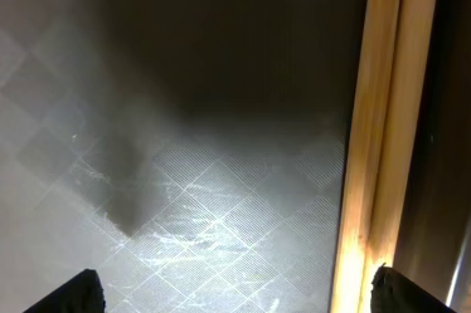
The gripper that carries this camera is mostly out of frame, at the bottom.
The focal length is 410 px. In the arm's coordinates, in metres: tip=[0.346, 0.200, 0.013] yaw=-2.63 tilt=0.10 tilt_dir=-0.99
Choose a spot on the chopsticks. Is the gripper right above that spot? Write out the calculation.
Chopsticks: pixel (383, 121)
Spot straight below the gripper: (229, 253)
Gap right in the image: about 0.036 m
Gap up in the image: about 0.041 m
Image right, in the arm's axes = (cos(yaw), sin(yaw)) = (cos(-2.63), sin(-2.63)) = (-0.872, -0.490)
Image up, in the arm's axes = (-sin(yaw), cos(yaw)) = (0.490, -0.872)
Move = gap right * image right + gap up * image up = 0.036 * (-0.872, -0.490) + 0.041 * (0.490, -0.872) = (-0.011, -0.053) m
Goal = tip + move = (0.346, 0.200) + (-0.011, -0.053) = (0.335, 0.147) m
Distance to move = sqrt((-0.011)^2 + (-0.053)^2) = 0.054 m
Lined up (within 0.02 m)? 0.054 >= 0.02, so no
